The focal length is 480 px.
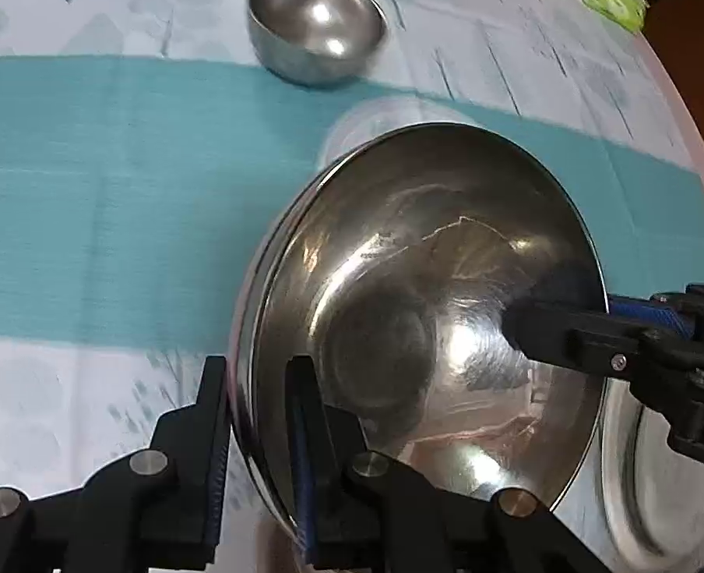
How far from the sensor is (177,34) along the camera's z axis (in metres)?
0.337

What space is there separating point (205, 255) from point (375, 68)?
0.234 meters

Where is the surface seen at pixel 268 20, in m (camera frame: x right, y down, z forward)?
(-0.057, -0.202, 0.321)

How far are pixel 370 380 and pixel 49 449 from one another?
18.4cm

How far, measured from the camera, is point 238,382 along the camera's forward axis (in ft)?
0.343

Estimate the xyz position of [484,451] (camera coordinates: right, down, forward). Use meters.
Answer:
(0.048, 0.057, 0.157)

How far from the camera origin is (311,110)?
351mm

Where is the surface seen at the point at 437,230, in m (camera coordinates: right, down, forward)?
(0.028, -0.017, 0.152)

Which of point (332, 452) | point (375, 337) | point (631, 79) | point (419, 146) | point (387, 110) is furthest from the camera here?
point (631, 79)

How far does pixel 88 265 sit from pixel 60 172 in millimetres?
73

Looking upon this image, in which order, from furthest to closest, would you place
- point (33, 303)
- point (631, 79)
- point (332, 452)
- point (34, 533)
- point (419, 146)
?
point (631, 79) > point (33, 303) > point (419, 146) > point (332, 452) > point (34, 533)

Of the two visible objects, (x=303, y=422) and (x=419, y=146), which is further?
(x=419, y=146)

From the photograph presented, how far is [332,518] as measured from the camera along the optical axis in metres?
0.074

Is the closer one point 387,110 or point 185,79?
point 185,79

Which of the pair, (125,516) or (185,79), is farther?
(185,79)

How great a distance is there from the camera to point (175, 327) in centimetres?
26.3

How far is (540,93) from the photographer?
468mm

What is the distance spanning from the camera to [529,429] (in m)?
0.155

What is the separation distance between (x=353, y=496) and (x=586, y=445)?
0.102 metres

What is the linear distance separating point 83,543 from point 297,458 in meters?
0.045

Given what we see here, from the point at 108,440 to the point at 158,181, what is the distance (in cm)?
16.8

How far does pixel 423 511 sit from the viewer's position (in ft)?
0.240

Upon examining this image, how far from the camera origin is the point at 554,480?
143mm
